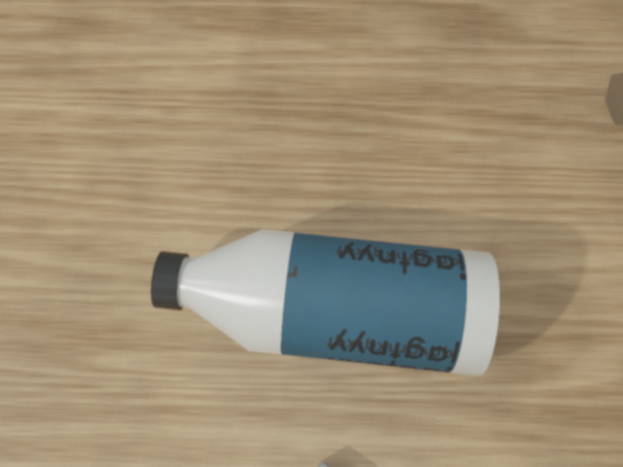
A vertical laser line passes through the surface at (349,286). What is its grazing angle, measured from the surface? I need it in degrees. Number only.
87
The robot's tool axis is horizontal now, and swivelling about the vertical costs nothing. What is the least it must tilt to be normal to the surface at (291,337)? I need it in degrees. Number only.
35
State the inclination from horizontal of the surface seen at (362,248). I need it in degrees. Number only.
42
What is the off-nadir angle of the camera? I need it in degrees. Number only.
19
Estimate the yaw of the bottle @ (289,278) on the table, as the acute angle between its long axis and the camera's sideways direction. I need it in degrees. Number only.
6
